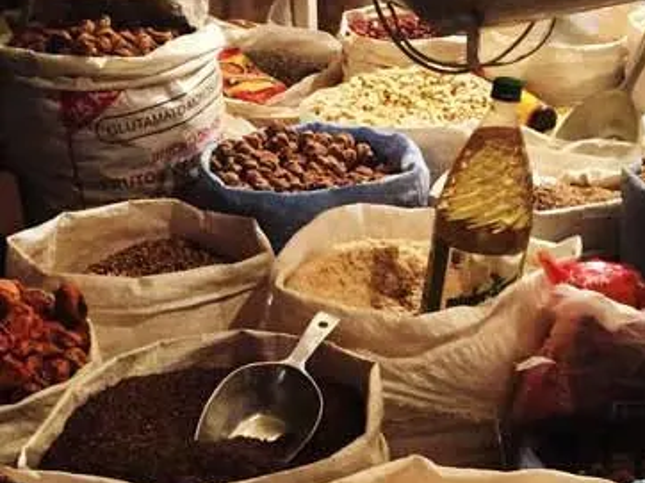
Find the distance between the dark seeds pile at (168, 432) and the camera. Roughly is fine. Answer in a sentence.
In camera coordinates, the dark seeds pile at (168, 432) has a depth of 6 feet.
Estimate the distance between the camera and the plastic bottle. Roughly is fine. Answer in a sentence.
The plastic bottle is at a depth of 7 feet.
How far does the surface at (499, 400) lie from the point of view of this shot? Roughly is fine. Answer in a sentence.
Relative to the camera, the surface at (499, 400) sits at a depth of 7 feet.
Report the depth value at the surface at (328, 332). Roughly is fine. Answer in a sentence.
Measured from the camera, the surface at (328, 332) is 7 feet away.
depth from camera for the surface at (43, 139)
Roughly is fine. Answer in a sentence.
The distance between the lens and the surface at (43, 139) is 8 feet.
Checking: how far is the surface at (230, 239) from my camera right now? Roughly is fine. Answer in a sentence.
In camera coordinates, the surface at (230, 239) has a depth of 8 feet.
